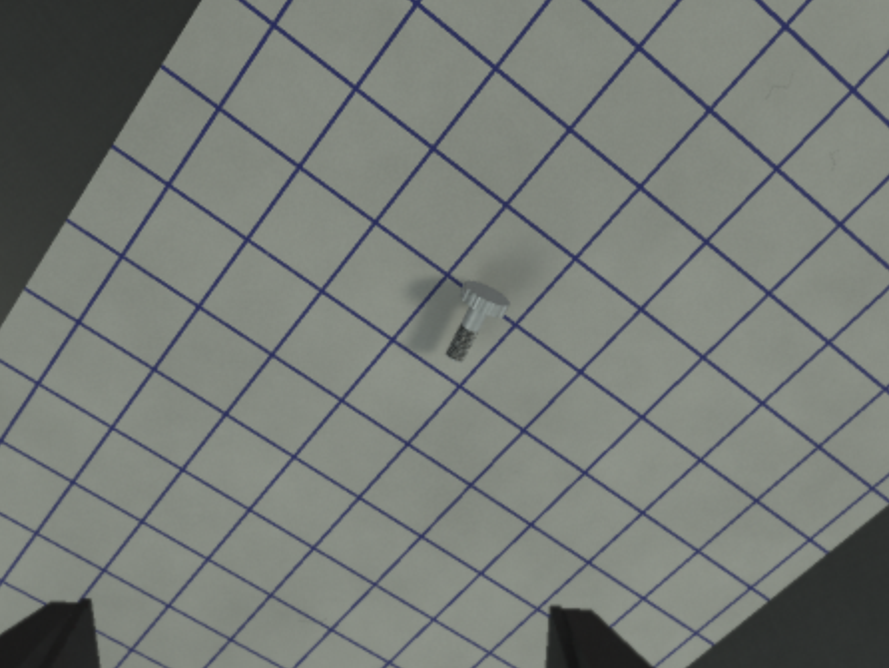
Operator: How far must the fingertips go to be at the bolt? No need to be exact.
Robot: About 135 mm straight-line.
